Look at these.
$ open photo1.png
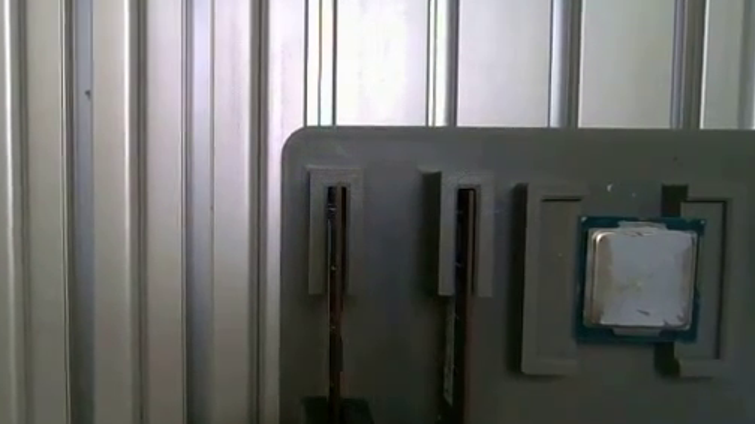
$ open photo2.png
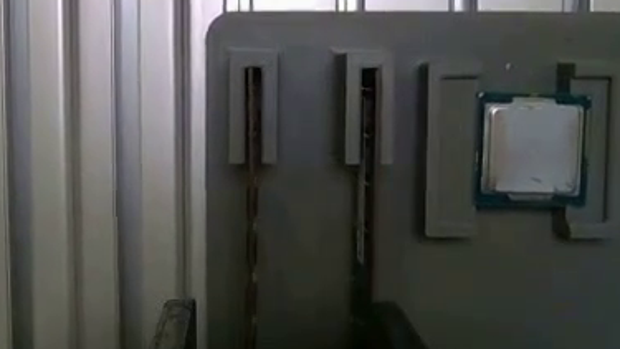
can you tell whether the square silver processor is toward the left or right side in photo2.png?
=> Right
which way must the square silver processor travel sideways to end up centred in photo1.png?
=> Left
